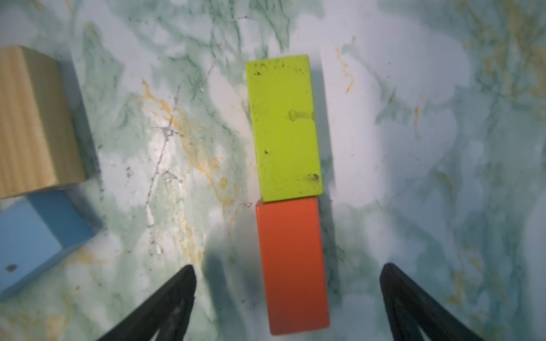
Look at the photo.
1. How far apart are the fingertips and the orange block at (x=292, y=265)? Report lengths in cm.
It's 1.1 centimeters.
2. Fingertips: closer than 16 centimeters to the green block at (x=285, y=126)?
yes
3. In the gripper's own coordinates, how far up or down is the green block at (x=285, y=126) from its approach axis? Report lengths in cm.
It's 6.4 centimeters up.
